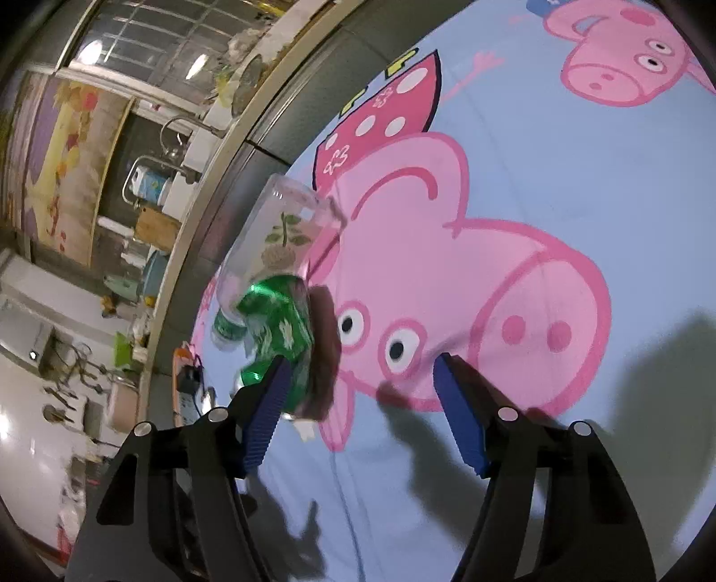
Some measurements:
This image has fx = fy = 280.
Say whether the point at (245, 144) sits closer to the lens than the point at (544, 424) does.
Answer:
No.
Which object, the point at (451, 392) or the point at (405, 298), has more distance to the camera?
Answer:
The point at (405, 298).
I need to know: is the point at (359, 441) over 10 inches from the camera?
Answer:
No.
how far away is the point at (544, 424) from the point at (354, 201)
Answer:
Approximately 7.8 inches.
